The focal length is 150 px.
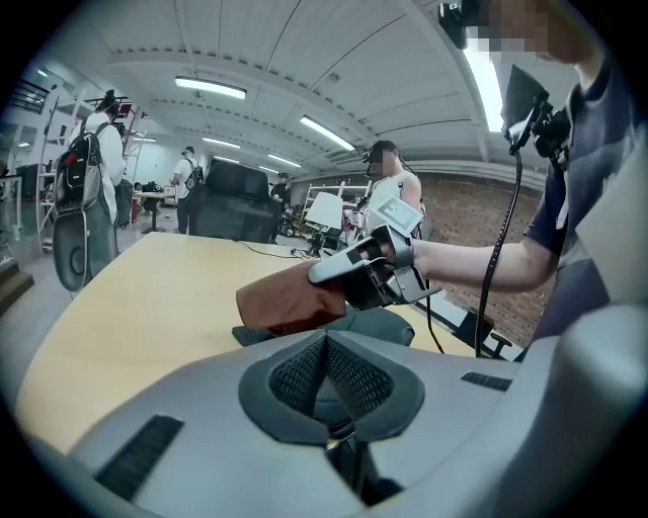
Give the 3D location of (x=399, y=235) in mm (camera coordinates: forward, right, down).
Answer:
(191, 100, -29)

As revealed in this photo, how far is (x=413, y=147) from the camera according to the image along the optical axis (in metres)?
2.395

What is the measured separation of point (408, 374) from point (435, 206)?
10.897ft

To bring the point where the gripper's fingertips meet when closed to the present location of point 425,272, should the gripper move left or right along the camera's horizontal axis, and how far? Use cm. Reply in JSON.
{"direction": "right", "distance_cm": 13.8}

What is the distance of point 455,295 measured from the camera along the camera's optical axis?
81.41 inches

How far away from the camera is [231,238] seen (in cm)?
76.6

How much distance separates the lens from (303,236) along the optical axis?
4.540 m

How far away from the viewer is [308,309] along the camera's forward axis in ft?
0.611

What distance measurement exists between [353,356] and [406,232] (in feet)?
0.571

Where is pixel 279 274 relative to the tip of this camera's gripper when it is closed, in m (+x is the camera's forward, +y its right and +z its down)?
(0.094, -0.069, -0.029)

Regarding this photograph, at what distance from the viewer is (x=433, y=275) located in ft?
0.646

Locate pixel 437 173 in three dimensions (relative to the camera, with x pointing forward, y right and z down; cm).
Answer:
(238.5, 223.4, -165.0)

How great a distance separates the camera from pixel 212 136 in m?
3.459

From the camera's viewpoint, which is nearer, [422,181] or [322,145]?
[422,181]

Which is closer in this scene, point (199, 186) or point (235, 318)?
point (235, 318)

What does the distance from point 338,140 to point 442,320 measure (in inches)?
148.92

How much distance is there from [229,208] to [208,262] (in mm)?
422

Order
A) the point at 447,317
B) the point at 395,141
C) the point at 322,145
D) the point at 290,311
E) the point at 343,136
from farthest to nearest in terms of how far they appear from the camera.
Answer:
the point at 322,145 → the point at 343,136 → the point at 395,141 → the point at 447,317 → the point at 290,311

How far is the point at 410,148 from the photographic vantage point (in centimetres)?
247.3

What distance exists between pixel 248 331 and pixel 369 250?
251 mm

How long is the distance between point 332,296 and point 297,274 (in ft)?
0.186

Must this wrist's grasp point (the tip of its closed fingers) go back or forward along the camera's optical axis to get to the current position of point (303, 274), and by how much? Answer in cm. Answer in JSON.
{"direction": "forward", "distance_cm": 9.6}

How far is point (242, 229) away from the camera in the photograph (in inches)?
31.00

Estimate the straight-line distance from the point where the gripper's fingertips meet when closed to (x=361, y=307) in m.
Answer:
0.128

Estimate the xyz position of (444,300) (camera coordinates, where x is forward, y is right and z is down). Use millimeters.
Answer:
(2163, 2055, 755)

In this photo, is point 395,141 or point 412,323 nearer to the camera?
point 412,323

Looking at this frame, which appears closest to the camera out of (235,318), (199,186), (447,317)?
(235,318)
